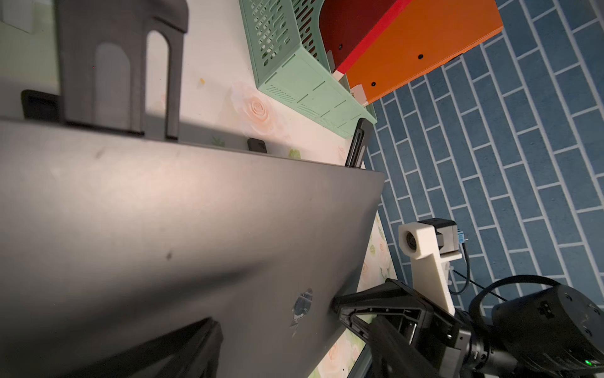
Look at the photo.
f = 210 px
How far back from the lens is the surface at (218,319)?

Approximately 0.097m

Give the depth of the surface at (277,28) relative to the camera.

Approximately 0.304m

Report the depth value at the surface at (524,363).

Approximately 0.190m

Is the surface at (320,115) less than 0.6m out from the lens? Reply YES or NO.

YES

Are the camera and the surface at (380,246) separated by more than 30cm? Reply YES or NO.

YES

